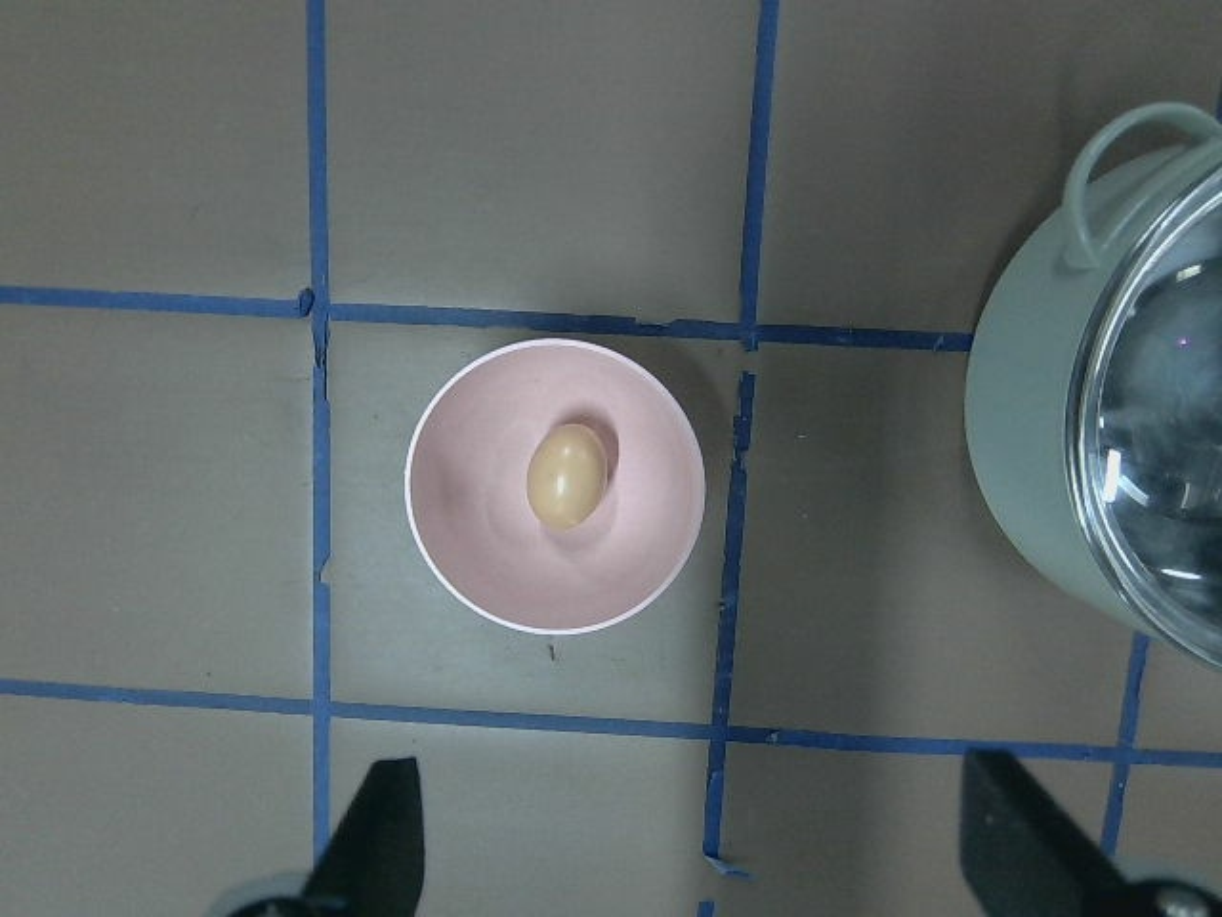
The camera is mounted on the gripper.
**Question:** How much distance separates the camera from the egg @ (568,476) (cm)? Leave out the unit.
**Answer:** 47

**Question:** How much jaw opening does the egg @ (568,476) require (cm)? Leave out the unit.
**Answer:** 4

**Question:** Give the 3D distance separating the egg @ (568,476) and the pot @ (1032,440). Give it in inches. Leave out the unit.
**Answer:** 9

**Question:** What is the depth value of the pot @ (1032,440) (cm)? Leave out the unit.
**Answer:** 40

